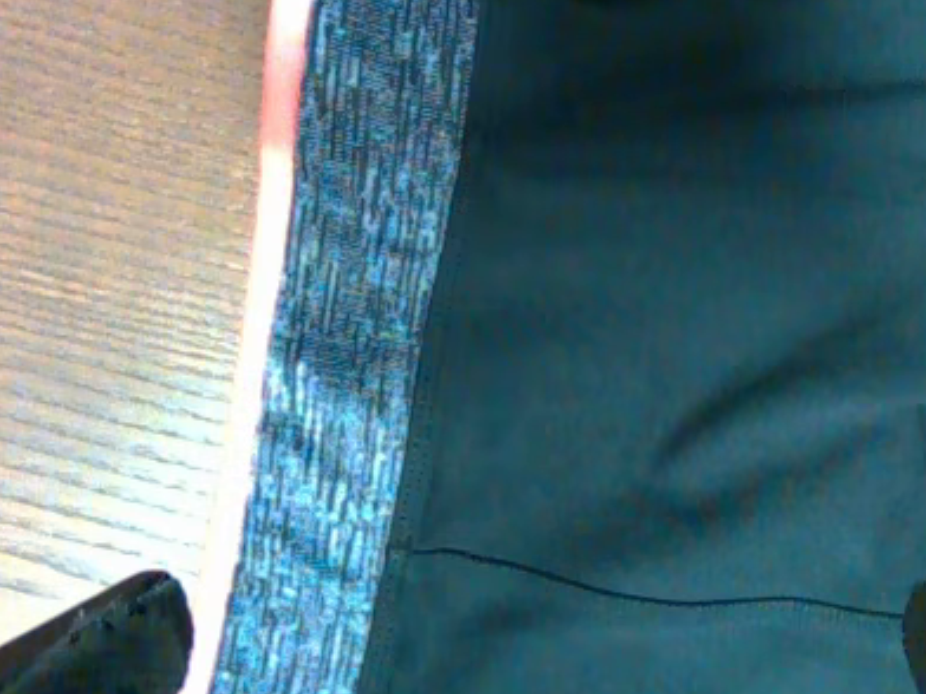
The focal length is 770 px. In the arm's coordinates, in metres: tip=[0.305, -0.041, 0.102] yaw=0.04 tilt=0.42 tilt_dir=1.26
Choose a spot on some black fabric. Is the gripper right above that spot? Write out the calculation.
Black fabric: pixel (863, 336)
Going straight down, the gripper lands at: (484, 442)
Error right in the image ≈ 0.106 m
Error up in the image ≈ 0.029 m
Image right, in the arm's axes = (cos(yaw), sin(yaw)) = (cos(0.04), sin(0.04)) = (0.999, 0.040)
Image up, in the arm's axes = (-sin(yaw), cos(yaw)) = (-0.040, 0.999)
Move = error right × image right + error up × image up = 0.106 × (0.999, 0.040) + 0.029 × (-0.040, 0.999) = (0.105, 0.033) m
New position = tip + move = (0.305, -0.041) + (0.105, 0.033) = (0.410, -0.008) m
Distance to move = √(0.105² + 0.033²) = 0.110 m
Lined up (within 0.02 m)? 0.110 ≥ 0.02, so no
